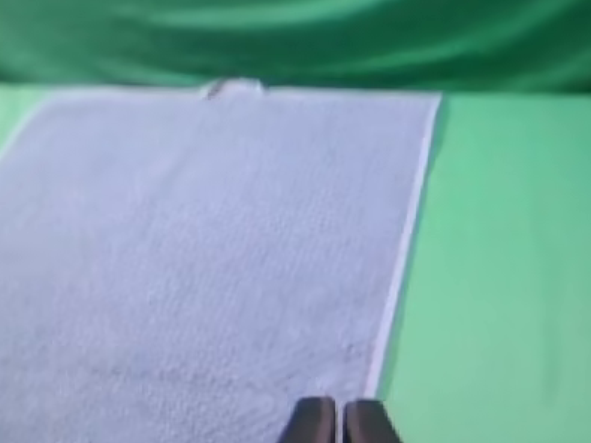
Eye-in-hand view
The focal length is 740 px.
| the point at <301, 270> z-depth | 536 mm. |
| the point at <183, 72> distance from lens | 793 mm. |
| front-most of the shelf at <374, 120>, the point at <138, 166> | Can't see any shelf. |
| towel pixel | <156, 304> |
